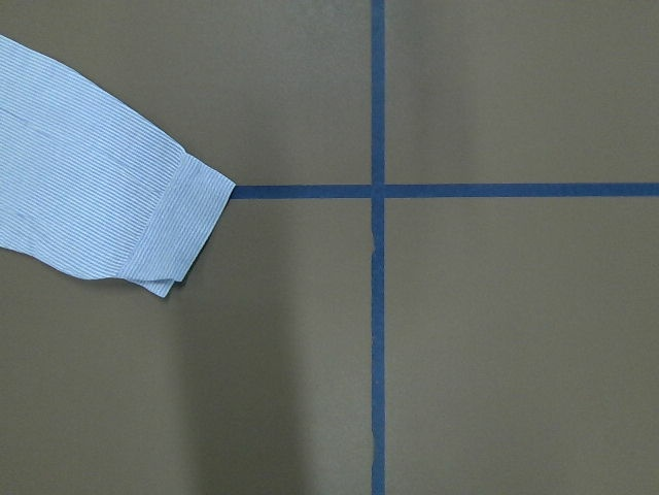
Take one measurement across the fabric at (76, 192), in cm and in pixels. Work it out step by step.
Real size ≈ 13.2 cm
Edge pixels: (42, 261), (121, 103)
Size in the image = √((121 − 42)² + (261 − 103)²) = 177 px
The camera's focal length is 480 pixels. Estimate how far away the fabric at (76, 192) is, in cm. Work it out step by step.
Distance = focal length × real size / size in the image = 480 × 13.2 / 177 = 35.8 cm
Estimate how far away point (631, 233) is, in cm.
35.2
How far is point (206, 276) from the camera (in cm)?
36.1
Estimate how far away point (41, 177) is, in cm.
36.2
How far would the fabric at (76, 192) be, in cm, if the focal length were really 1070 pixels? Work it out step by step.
Distance = focal length × real size / size in the image = 1070 × 13.2 / 177 = 79.8 cm
